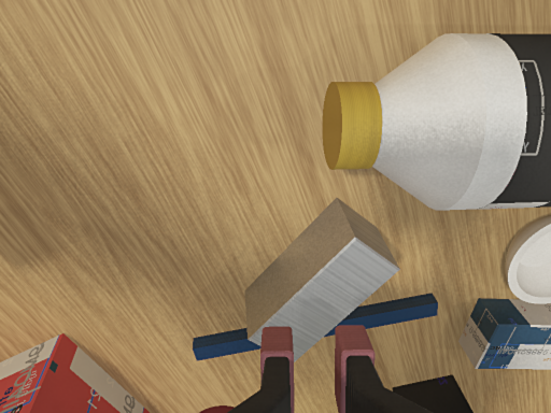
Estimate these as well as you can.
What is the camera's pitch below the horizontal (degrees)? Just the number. 60
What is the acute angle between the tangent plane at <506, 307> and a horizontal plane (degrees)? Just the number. 90
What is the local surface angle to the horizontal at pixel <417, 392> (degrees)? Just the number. 90
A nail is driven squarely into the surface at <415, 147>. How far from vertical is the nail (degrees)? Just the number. 35
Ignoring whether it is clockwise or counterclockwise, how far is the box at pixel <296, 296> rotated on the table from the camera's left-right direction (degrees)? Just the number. 50
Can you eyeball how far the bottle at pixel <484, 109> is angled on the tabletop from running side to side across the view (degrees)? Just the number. 1
